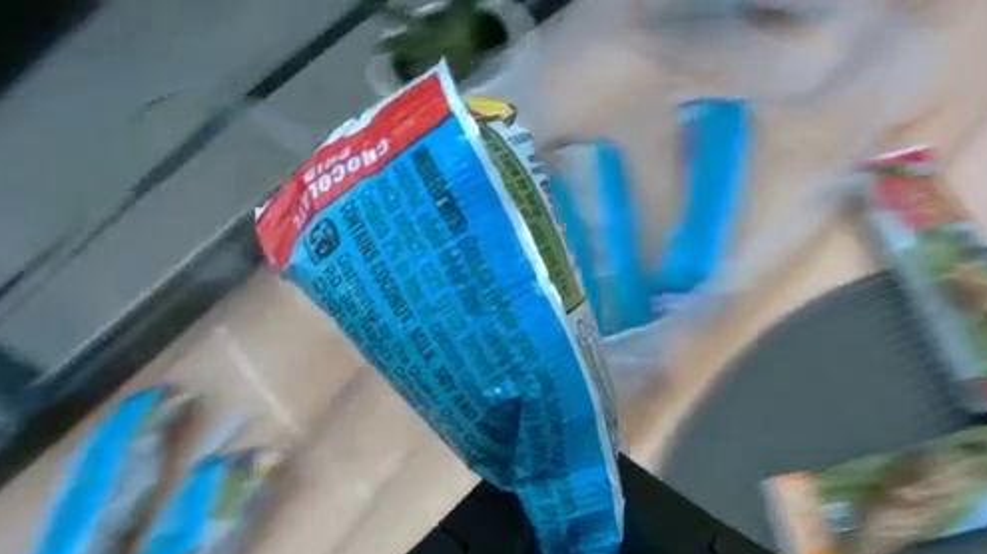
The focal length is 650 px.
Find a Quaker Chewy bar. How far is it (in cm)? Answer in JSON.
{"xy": [854, 511], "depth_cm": 24.2}
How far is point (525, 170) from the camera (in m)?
0.082
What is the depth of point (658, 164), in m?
0.355
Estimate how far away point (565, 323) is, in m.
0.079
